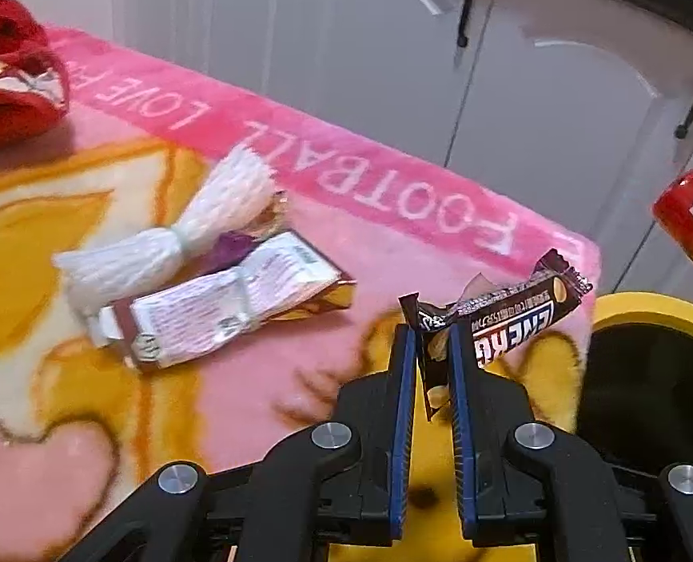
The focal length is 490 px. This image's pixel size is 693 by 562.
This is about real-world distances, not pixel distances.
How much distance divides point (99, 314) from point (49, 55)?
26.3 cm

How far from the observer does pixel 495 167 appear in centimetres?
83.7

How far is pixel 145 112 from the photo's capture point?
0.398m

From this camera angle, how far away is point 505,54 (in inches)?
27.66

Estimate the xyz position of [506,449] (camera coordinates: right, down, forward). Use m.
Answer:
(0.026, 0.029, 0.077)

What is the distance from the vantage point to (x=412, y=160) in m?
0.392

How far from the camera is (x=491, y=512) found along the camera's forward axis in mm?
67

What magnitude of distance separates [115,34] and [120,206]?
141.7cm

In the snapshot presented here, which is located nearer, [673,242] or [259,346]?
[259,346]

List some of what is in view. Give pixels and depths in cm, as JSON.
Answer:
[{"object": "energy bar wrapper", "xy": [507, 330], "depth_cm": 13.3}]

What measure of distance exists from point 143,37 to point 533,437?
156.5 cm

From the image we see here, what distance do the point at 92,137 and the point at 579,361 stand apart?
1.313 feet

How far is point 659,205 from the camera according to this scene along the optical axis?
165mm

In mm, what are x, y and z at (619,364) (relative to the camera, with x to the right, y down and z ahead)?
(250, 84, 405)

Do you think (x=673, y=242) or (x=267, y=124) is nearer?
(x=267, y=124)

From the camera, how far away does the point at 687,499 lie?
5.7 centimetres

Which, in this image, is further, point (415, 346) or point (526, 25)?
point (526, 25)

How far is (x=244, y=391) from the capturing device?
0.755 feet
